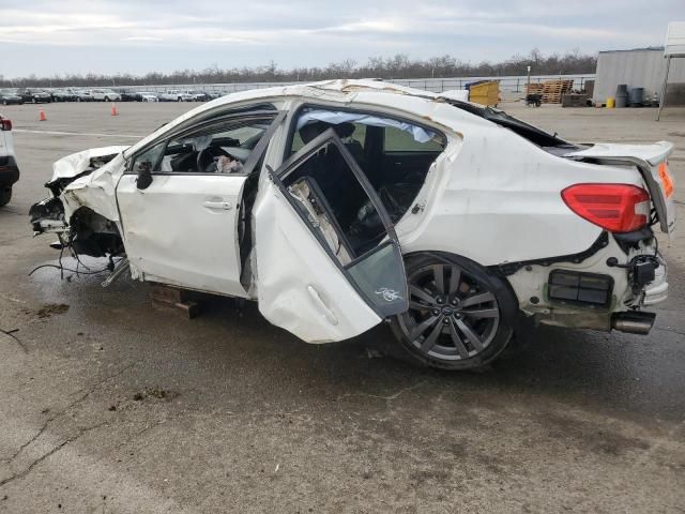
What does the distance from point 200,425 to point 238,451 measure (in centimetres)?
34

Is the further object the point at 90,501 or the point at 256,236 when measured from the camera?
the point at 256,236

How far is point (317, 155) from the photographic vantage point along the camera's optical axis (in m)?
3.74

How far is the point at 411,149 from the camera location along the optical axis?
178 inches

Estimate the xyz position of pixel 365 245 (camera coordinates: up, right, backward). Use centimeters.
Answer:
(7, 15, -376)

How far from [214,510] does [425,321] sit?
161cm

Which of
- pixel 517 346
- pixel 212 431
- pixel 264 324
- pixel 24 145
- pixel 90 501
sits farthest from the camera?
pixel 24 145

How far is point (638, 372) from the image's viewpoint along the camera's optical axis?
3588 millimetres

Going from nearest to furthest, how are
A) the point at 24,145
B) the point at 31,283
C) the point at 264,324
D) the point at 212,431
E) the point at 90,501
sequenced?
the point at 90,501 < the point at 212,431 < the point at 264,324 < the point at 31,283 < the point at 24,145

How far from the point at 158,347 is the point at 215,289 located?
0.58m

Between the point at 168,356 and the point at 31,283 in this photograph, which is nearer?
the point at 168,356

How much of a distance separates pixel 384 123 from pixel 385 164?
103cm

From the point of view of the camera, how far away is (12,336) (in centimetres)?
431

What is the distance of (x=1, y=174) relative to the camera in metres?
7.93

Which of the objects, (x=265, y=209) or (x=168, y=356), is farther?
(x=168, y=356)

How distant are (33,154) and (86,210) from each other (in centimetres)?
1191

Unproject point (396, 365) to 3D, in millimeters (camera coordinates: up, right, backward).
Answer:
(-706, 351, -3730)

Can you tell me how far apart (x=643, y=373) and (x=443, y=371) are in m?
1.24

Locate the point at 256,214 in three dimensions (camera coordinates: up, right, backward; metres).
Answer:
(0.25, -0.50, -3.33)

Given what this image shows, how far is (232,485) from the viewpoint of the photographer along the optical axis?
2.66 meters

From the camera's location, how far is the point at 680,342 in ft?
13.0

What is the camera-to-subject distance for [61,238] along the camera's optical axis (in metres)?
5.09

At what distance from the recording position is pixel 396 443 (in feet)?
9.62
